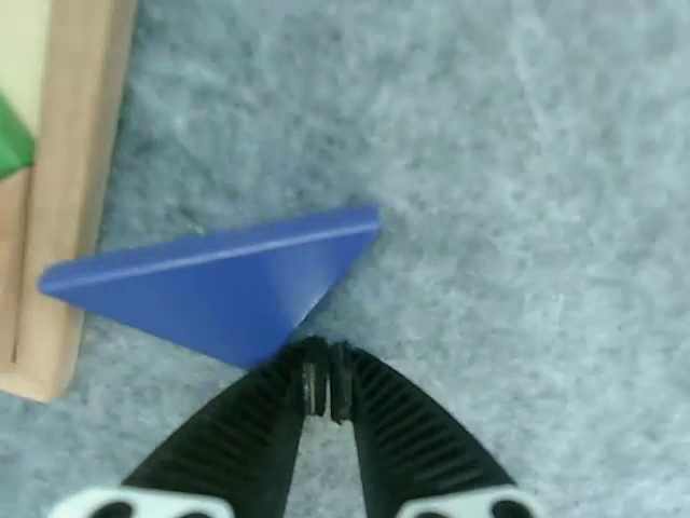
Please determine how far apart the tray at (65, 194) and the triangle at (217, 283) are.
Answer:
~3.3 centimetres
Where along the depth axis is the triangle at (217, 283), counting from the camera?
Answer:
~9.1 centimetres
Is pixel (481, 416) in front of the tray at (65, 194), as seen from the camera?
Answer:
no
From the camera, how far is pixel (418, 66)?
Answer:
~8.7 centimetres
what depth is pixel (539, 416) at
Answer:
~12.1 centimetres
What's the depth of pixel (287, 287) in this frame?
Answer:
~9.6 centimetres
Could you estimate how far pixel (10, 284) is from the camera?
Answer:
~10.0 centimetres
